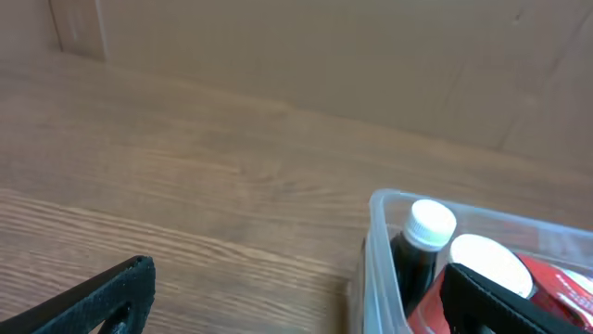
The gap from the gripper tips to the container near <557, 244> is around two hundred sixty-eight millimetres.
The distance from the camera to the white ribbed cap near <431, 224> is one hundred ninety millimetres.
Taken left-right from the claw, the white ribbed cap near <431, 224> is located eighty-six millimetres right.
